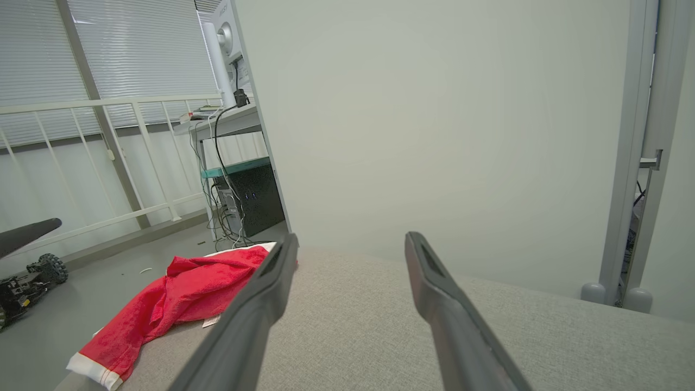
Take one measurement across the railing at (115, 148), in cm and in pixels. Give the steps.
Real size ≈ 82.6 cm
Edges: (109, 99), (125, 220)
Size in the image = √((125 - 109)² + (220 - 99)²) = 122 px
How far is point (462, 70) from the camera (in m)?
0.54
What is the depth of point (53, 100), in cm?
153.7
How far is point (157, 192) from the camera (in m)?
2.00
